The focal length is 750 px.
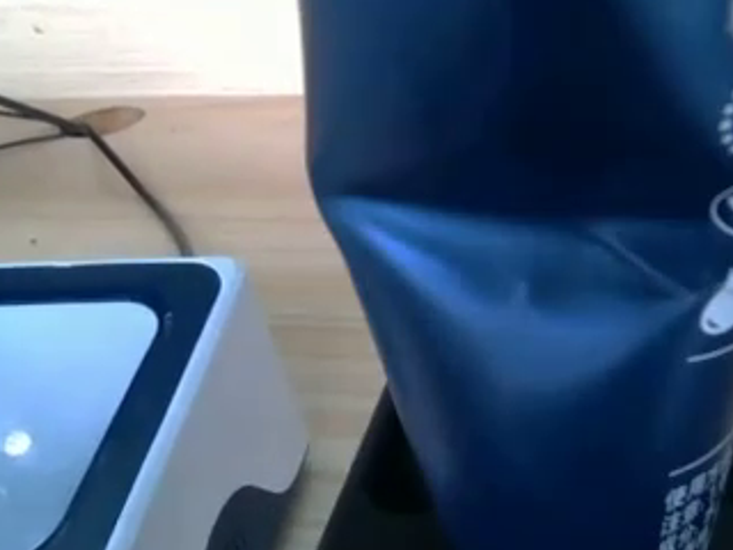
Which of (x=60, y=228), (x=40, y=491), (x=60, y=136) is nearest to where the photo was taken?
(x=40, y=491)

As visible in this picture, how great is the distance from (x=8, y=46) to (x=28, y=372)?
0.390 m

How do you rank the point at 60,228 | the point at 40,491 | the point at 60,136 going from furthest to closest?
1. the point at 60,136
2. the point at 60,228
3. the point at 40,491

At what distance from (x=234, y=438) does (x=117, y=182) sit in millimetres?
277

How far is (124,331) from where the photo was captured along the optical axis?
0.176m

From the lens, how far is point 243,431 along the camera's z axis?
178 mm

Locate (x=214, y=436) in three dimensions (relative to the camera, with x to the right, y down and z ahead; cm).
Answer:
(-3.1, 3.4, 16.5)

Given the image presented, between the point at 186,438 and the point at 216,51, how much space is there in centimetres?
34.9

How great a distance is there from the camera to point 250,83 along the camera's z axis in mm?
465

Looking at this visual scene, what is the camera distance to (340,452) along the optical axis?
0.226m

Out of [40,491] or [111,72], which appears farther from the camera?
[111,72]

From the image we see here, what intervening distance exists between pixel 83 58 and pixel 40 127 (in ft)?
0.161

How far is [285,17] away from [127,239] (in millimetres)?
156

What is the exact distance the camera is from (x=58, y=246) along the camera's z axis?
14.58 inches

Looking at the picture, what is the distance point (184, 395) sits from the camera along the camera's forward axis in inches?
6.21

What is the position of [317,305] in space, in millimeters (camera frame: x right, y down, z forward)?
(-17, 12, 292)

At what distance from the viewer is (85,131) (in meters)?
0.475

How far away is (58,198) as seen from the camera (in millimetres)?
411

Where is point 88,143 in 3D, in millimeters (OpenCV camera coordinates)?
(-155, -74, 465)

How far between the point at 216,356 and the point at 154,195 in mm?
251

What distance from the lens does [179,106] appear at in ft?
1.586

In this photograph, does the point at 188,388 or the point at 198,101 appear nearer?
the point at 188,388
